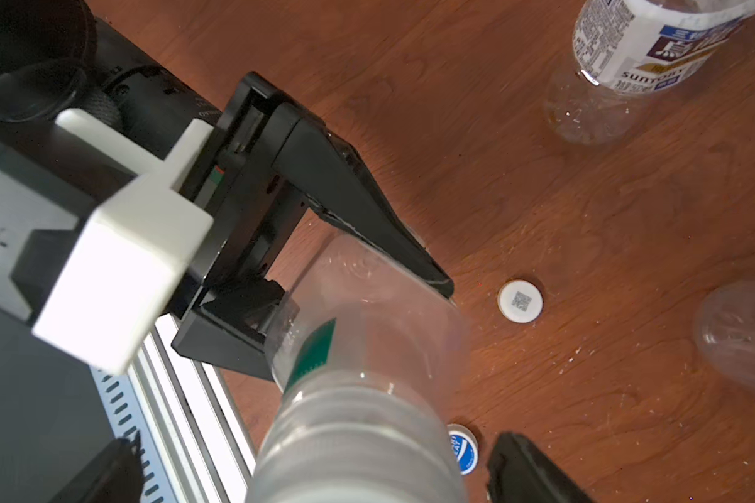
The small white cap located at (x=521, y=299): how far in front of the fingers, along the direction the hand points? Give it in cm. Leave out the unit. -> 20.2
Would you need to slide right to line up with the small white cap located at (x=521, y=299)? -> Yes
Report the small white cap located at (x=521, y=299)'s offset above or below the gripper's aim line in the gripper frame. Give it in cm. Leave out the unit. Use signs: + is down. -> 10.5
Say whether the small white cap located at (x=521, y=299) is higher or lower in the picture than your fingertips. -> Higher
